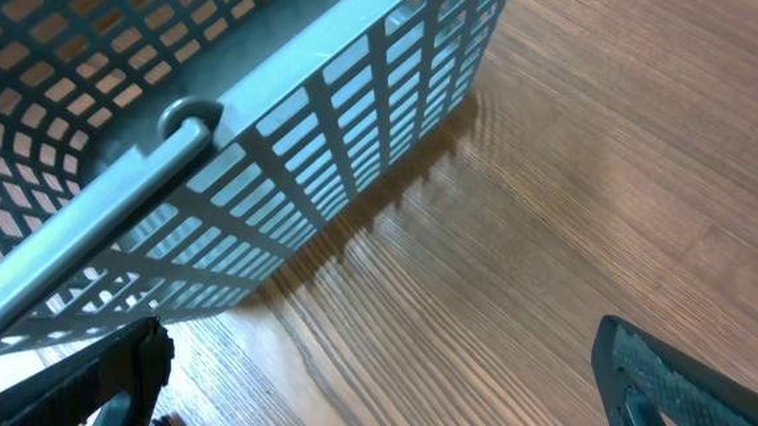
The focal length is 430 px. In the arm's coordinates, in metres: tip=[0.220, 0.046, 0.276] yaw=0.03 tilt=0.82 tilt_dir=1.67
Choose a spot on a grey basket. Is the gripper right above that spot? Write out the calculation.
Grey basket: at (200, 88)
Spot straight below the gripper: (400, 347)
Error right in the picture ~ -0.205 m
Error up in the picture ~ 0.248 m
Picture right, in the arm's axes = (cos(yaw), sin(yaw)) = (cos(0.03), sin(0.03)) = (1.000, 0.030)
Picture up, in the arm's axes = (-sin(yaw), cos(yaw)) = (-0.030, 1.000)
Move = error right * picture right + error up * picture up = -0.205 * (1.000, 0.030) + 0.248 * (-0.030, 1.000) = (-0.212, 0.242) m
Goal = tip + move = (0.220, 0.046) + (-0.212, 0.242) = (0.008, 0.288) m
Distance to move = sqrt((-0.212)**2 + 0.242**2) = 0.322 m
Lined up (within 0.02 m)? 0.322 >= 0.02, so no
